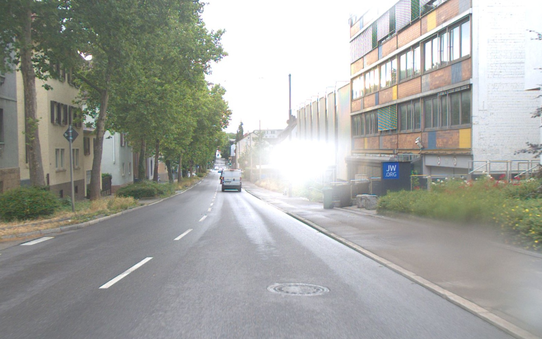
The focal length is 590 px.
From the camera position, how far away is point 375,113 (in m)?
48.4

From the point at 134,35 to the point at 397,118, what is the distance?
22396 mm

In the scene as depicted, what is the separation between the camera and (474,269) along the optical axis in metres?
8.93

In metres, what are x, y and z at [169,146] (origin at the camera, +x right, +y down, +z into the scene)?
(-9.48, -2.08, 55.24)

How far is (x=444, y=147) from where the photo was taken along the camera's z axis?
33.3 meters

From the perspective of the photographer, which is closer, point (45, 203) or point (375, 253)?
point (375, 253)

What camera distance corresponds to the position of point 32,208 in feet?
56.7

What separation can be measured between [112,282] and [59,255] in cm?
347

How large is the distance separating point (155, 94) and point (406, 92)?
1651cm

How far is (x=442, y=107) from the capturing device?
121 feet

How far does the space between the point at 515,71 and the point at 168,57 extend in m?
20.3

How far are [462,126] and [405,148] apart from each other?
9617 millimetres

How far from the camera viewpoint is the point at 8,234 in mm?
14210

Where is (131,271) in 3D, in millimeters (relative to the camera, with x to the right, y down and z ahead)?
(-2198, 1535, 9306)

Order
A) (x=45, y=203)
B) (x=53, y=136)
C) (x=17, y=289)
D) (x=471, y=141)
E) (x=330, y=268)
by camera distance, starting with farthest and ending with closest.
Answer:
1. (x=53, y=136)
2. (x=471, y=141)
3. (x=45, y=203)
4. (x=330, y=268)
5. (x=17, y=289)

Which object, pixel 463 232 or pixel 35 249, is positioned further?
pixel 463 232

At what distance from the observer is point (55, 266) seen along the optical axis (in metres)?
10.0

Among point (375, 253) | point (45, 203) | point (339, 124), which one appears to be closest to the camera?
point (375, 253)

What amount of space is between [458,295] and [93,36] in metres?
19.1

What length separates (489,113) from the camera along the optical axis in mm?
29502

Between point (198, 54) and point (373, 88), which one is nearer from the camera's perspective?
point (198, 54)

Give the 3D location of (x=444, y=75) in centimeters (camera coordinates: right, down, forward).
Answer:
(963, -496, 3307)

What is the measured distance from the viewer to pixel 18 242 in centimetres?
1376
